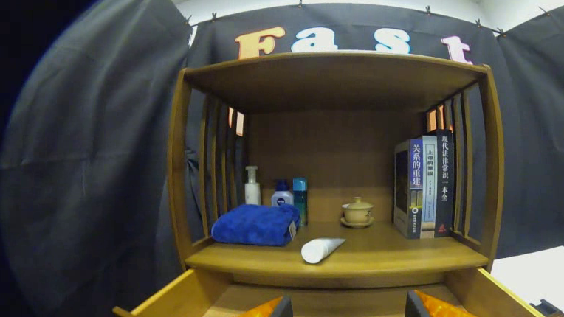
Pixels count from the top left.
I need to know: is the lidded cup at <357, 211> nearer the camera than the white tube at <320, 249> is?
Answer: no
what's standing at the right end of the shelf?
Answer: a few upright books
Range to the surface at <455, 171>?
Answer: 44.1 cm.
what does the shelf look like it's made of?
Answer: wood
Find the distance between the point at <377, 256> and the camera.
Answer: The depth is 37.8 cm.
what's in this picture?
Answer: a wooden shelf holding a folded blue towel, some bottles, a white tube, a lidded cup and a few upright books, with dark cloth hung behind it and colorful letters above.
